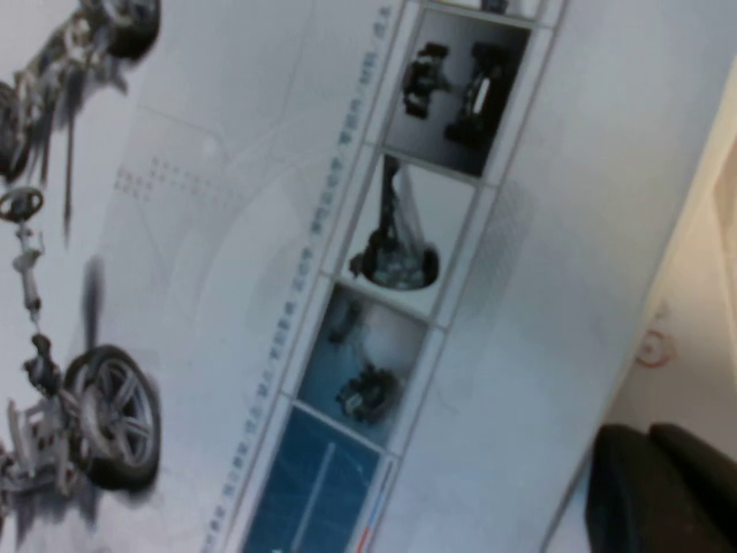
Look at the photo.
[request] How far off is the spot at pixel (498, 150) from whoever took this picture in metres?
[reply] 0.123 m.
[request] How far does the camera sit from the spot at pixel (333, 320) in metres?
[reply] 0.140 m.
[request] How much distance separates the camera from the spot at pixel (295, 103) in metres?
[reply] 0.146 m.
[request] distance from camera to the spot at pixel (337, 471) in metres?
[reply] 0.139 m.
